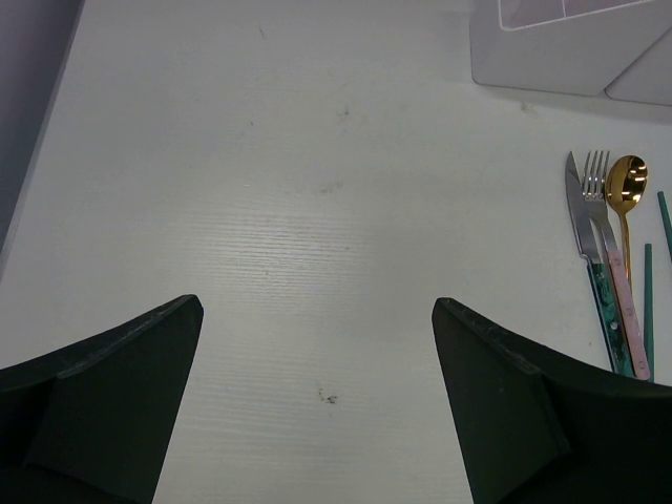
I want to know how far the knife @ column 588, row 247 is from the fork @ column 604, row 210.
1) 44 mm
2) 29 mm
1
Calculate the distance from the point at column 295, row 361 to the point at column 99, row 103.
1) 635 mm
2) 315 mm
2
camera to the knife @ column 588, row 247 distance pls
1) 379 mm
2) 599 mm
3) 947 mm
1
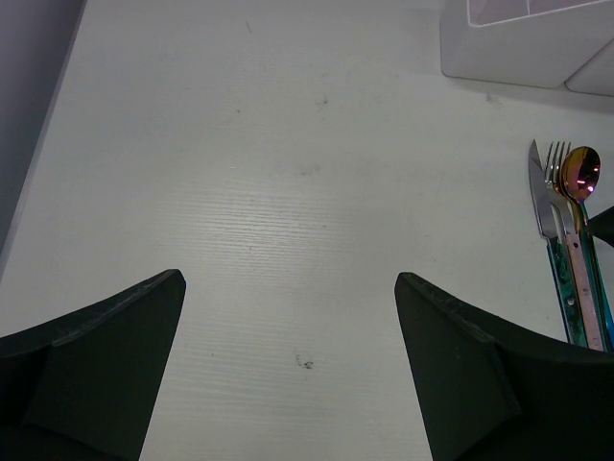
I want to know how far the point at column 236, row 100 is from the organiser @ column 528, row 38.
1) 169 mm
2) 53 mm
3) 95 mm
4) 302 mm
4
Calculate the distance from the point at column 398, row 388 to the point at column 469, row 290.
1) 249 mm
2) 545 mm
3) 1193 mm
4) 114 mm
4
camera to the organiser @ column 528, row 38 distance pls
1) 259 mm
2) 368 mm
2
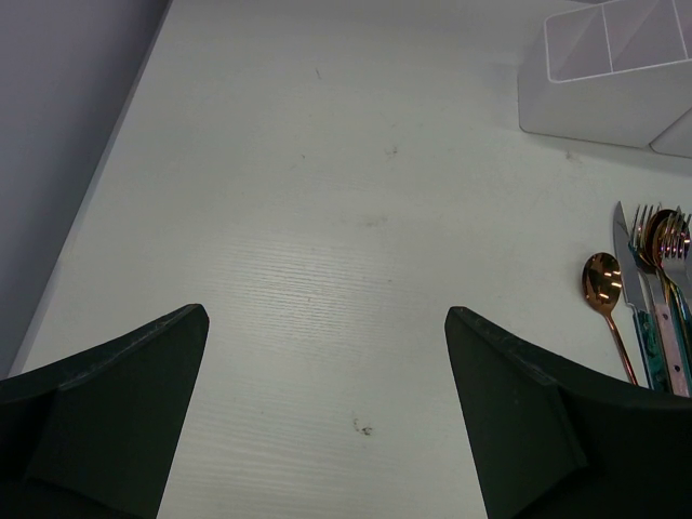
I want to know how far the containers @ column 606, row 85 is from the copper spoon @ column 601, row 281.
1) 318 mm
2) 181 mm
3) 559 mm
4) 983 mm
2
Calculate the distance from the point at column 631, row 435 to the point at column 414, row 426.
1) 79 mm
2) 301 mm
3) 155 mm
2
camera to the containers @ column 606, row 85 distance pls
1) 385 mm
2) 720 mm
1
